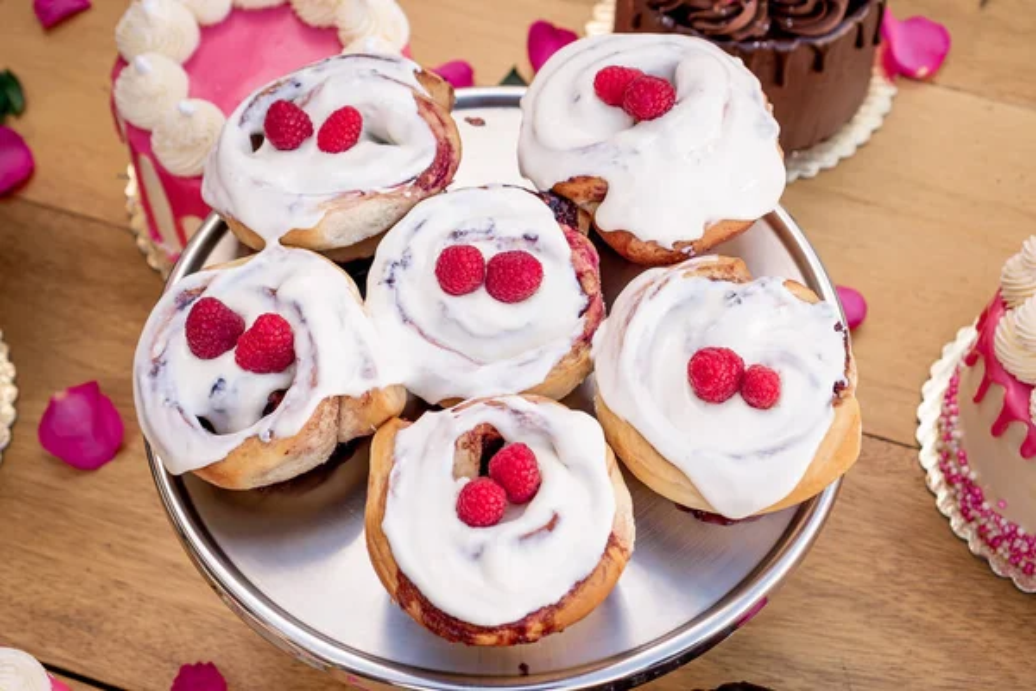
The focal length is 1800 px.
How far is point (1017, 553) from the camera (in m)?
0.807
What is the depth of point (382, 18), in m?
0.852
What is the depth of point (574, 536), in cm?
64.6
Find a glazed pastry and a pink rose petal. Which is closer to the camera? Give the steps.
Glazed pastry: at (261, 368), depth: about 67.6 cm
Pink rose petal: at (82, 427), depth: about 85.1 cm
Comparison: 67.6 < 85.1
Closer to the camera: glazed pastry
